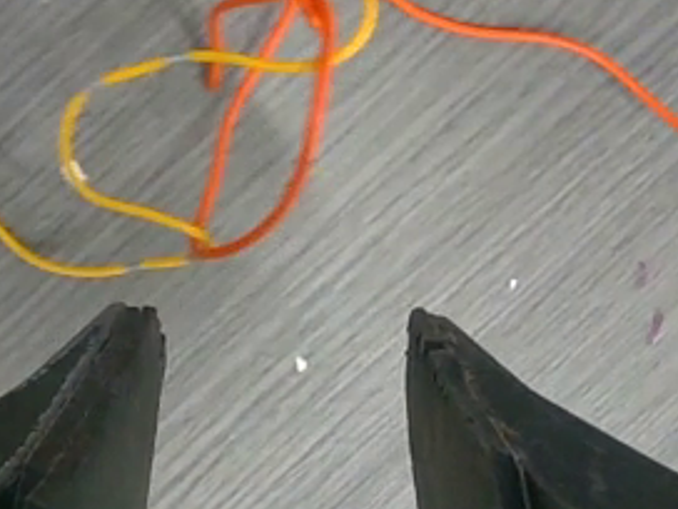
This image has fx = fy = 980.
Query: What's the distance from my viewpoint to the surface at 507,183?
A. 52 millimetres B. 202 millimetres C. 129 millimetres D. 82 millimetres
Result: B
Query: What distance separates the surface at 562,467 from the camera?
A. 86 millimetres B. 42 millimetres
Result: A
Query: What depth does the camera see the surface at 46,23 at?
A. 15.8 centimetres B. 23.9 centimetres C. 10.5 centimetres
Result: A
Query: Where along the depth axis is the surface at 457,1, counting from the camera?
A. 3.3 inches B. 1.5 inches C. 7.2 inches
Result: C
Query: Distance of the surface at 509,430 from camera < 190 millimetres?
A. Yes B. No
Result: A
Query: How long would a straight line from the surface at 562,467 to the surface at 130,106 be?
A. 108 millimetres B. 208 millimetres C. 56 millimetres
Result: A
